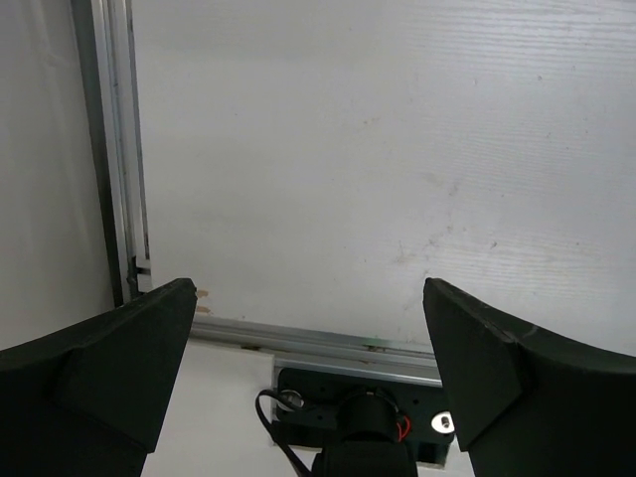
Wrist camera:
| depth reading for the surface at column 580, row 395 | 59 millimetres. |
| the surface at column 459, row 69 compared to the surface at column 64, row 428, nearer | The surface at column 64, row 428. |
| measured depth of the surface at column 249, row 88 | 324 millimetres. |
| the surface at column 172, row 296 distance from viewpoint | 132 millimetres. |
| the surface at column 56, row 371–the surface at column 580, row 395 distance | 93 millimetres. |
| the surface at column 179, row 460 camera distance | 480 millimetres. |
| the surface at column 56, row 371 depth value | 75 millimetres. |
